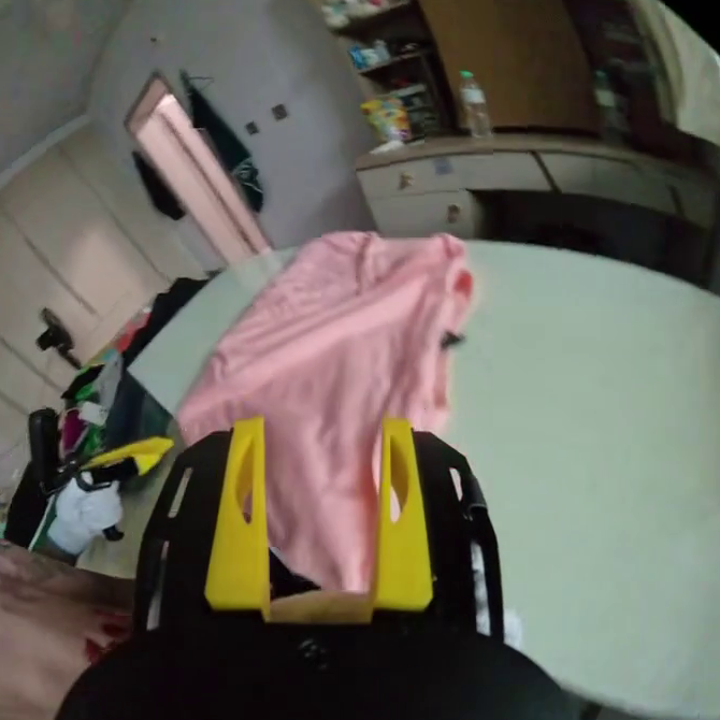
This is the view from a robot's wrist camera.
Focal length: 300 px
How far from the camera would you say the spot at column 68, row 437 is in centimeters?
94.0
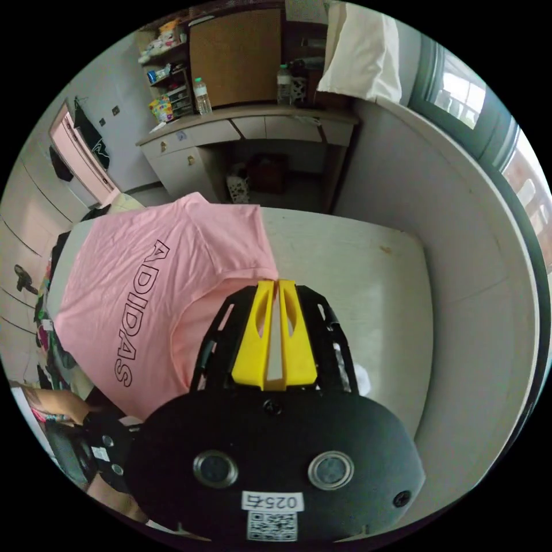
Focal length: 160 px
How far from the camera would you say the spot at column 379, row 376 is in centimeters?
20.4
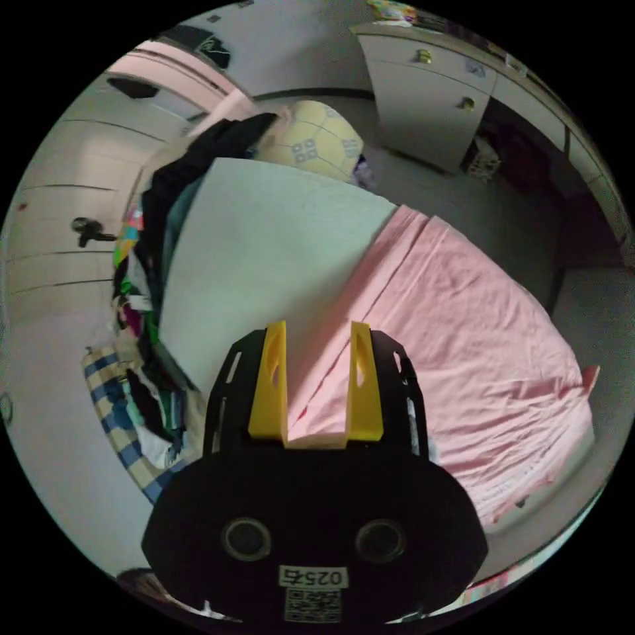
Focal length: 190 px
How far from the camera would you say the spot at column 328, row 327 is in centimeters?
31.5
